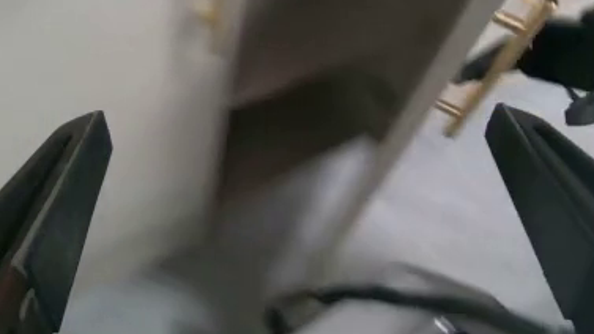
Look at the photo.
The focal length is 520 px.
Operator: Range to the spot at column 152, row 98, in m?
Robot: 0.476 m, roughly.
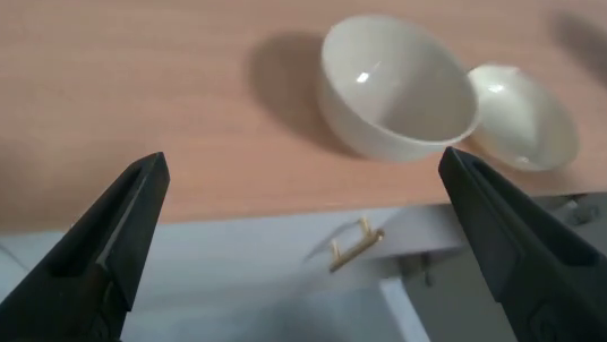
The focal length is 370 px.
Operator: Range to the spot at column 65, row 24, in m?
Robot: 0.277 m, roughly.
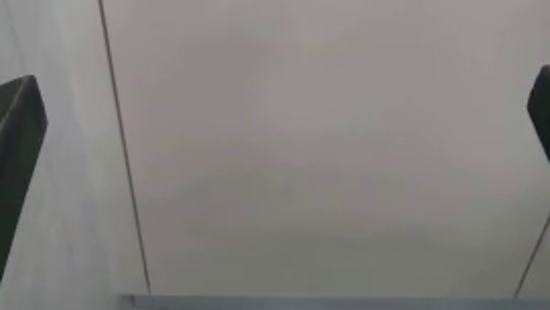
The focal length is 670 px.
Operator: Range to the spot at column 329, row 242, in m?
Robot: 0.666 m, roughly.
